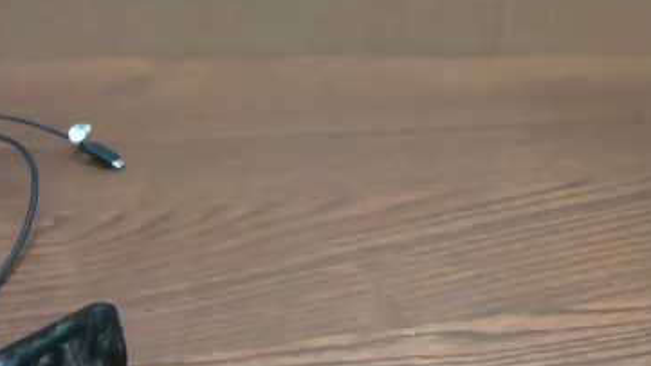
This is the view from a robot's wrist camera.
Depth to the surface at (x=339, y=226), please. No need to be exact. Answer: Its depth is about 15 in.
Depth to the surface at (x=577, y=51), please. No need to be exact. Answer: Its depth is about 26 in.
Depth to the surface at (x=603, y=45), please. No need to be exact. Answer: Its depth is about 26 in.
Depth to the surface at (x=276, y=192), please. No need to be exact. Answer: Its depth is about 16 in.
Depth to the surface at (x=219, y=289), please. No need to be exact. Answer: Its depth is about 13 in.
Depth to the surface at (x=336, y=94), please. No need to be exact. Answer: Its depth is about 21 in.
